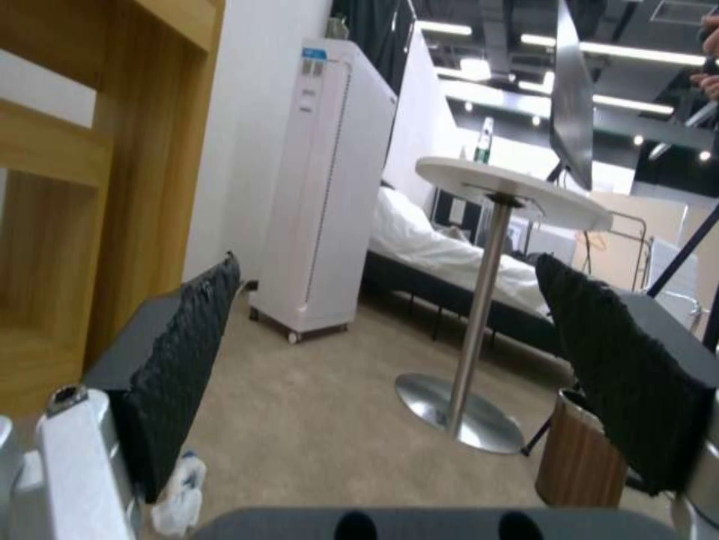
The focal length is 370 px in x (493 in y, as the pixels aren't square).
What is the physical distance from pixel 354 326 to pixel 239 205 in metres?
0.800

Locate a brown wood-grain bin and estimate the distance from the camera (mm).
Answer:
(581, 454), 976 mm

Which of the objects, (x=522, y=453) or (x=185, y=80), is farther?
(x=522, y=453)

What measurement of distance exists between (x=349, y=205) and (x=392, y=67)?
176.5 centimetres

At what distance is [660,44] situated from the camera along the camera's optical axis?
4.937 meters

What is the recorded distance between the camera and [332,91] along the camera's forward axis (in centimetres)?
146.4

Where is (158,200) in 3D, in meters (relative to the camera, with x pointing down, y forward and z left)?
(-0.114, 0.827, 0.467)

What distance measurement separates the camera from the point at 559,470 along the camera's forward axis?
1.012 m

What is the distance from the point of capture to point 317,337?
1.728 metres

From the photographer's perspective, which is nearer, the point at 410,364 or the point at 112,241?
the point at 112,241

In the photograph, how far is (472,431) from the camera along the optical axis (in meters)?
1.291

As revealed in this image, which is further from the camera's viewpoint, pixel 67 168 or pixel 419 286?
pixel 419 286

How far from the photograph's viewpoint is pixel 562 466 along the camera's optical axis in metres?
1.008

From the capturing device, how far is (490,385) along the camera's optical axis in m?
1.867

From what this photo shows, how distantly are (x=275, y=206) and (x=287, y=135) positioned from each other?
23.6 cm

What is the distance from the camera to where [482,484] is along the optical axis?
1.024 m

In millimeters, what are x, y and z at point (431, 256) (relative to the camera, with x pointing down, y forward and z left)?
(-50, 2382, -458)

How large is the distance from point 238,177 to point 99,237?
3.370 ft
